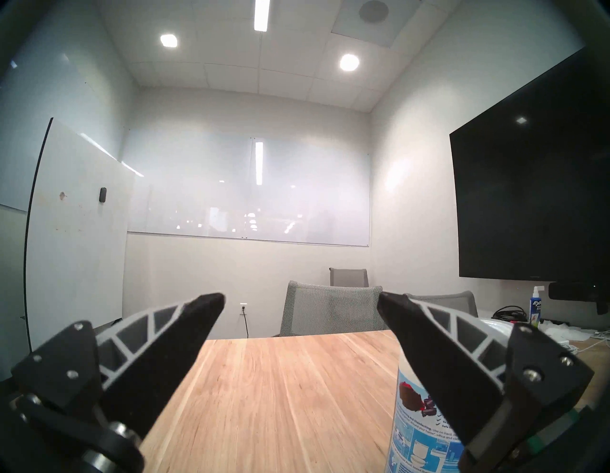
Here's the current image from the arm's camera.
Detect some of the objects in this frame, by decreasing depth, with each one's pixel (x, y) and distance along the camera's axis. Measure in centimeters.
gray mesh chair: [341, 277]; 257.6 cm
wall-mounted whiteboard: [216, 185]; 255.9 cm
gray mesh chair: [464, 301]; 112.7 cm
gray mesh chair: [308, 309]; 106.8 cm

